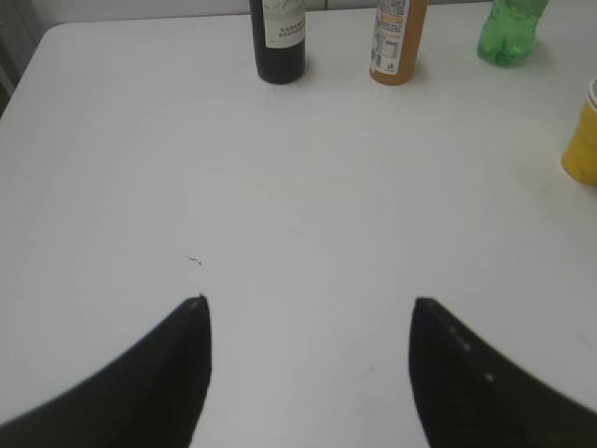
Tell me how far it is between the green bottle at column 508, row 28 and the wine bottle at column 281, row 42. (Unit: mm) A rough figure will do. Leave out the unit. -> 261
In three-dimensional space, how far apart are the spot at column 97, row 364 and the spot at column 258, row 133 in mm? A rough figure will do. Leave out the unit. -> 270
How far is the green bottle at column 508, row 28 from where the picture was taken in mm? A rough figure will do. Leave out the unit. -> 527
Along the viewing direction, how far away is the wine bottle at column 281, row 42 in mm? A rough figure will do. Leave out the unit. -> 505
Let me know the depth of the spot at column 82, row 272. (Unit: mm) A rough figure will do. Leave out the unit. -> 381
